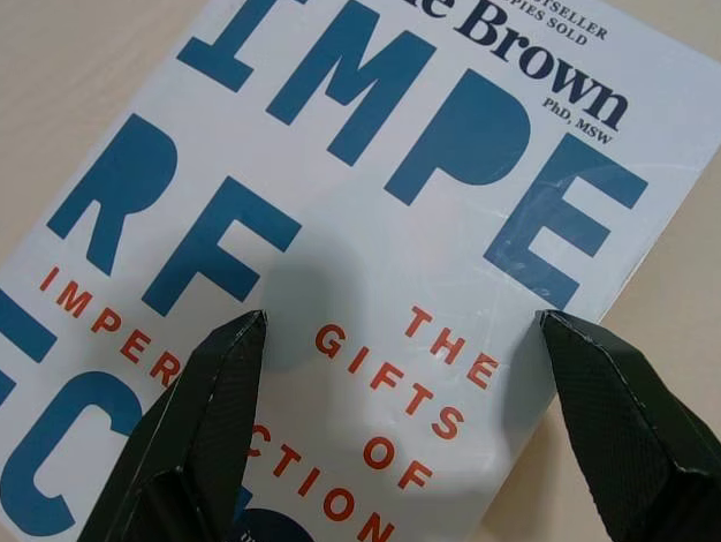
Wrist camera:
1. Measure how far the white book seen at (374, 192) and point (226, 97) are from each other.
about 4.9 centimetres
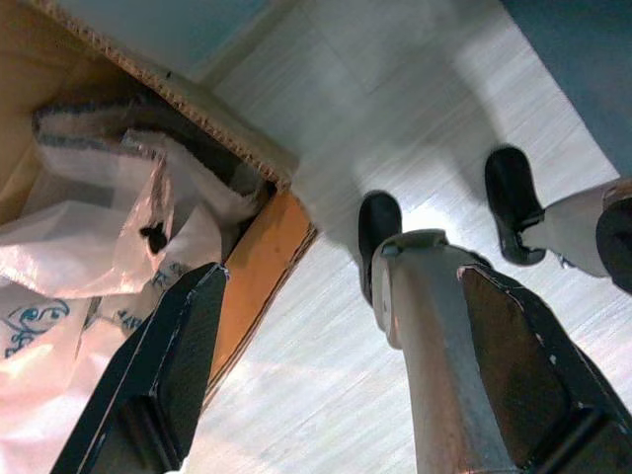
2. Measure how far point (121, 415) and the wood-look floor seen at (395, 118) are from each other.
about 60.1 centimetres
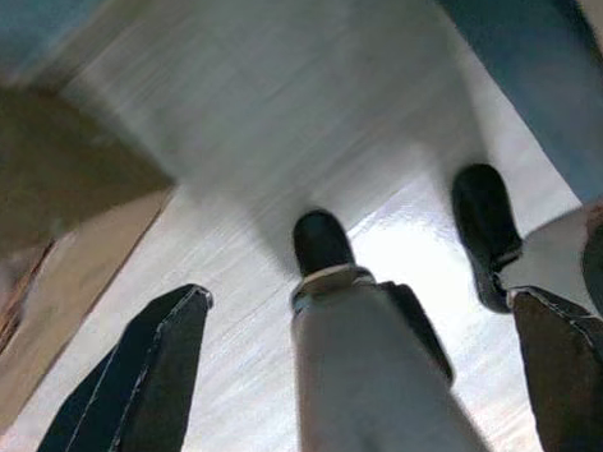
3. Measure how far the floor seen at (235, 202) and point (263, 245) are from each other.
about 6.4 centimetres
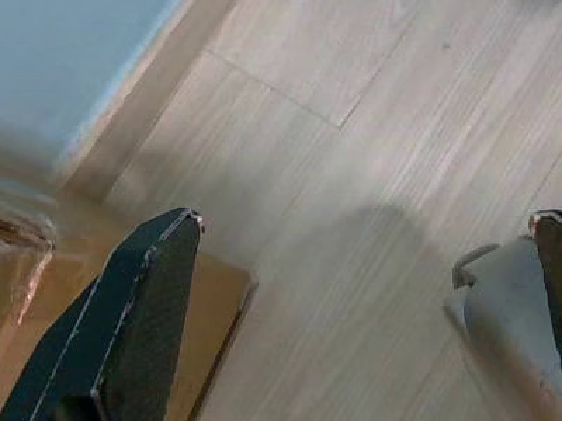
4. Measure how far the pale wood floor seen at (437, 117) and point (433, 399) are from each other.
about 26.8 centimetres
